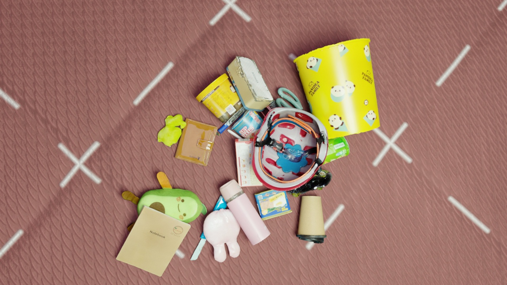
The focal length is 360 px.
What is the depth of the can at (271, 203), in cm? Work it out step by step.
Edges: (257, 207), (287, 198)
Actual size parallel to the image plane ≈ 9.8 cm
Apparent size = √((287 - 257)² + (207 - 198)²) = 31 px
Distance from the camera = focal length · actual size / apparent size = 360 · 9.8 / 31 = 113.8 cm
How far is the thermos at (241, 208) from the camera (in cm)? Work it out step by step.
Edges: (226, 182), (262, 240)
Actual size parallel to the image plane ≈ 20.7 cm
Apparent size = √((262 - 226)² + (240 - 182)²) = 68 px
Distance from the camera = focal length · actual size / apparent size = 360 · 20.7 / 68 = 109.6 cm
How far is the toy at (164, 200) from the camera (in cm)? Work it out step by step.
Edges: (121, 193), (206, 211)
Actual size parallel to the image plane ≈ 26.1 cm
Apparent size = √((206 - 121)² + (211 - 193)²) = 87 px
Distance from the camera = focal length · actual size / apparent size = 360 · 26.1 / 87 = 108.0 cm
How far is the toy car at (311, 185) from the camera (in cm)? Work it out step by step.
Edges: (295, 197), (329, 171)
Actual size parallel to the image plane ≈ 13.3 cm
Apparent size = √((329 - 295)² + (197 - 171)²) = 43 px
Distance from the camera = focal length · actual size / apparent size = 360 · 13.3 / 43 = 111.3 cm
